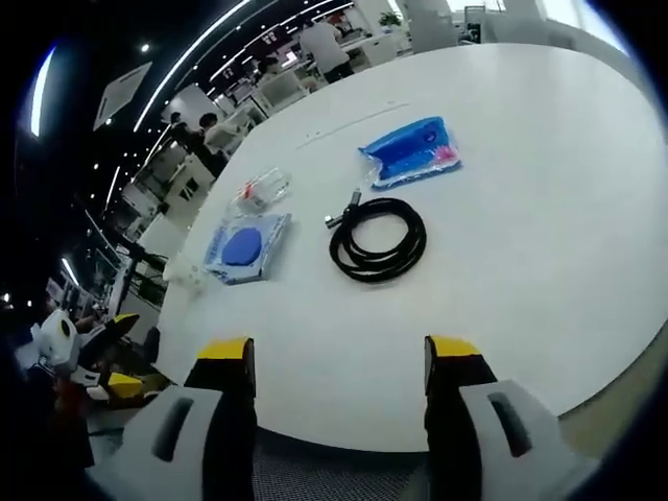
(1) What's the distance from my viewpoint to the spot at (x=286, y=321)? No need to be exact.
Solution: 0.24 m
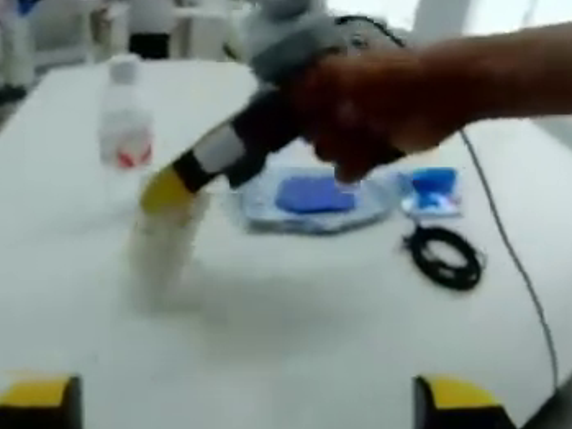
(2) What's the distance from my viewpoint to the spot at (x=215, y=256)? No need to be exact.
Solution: 0.34 m
